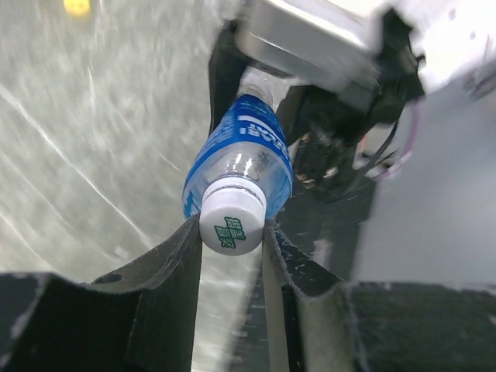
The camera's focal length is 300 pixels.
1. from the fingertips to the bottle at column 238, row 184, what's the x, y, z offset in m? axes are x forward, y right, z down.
(-0.011, 0.002, -0.019)
